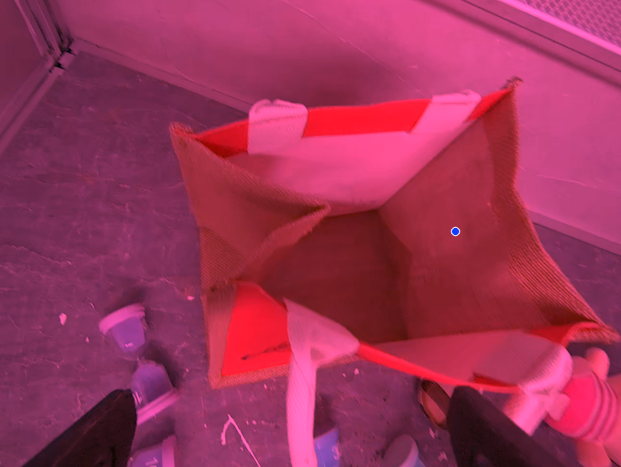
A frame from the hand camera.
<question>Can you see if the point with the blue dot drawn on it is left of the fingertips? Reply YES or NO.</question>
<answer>NO</answer>
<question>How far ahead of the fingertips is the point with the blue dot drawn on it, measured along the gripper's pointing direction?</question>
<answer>Estimated 0.192 m.</answer>
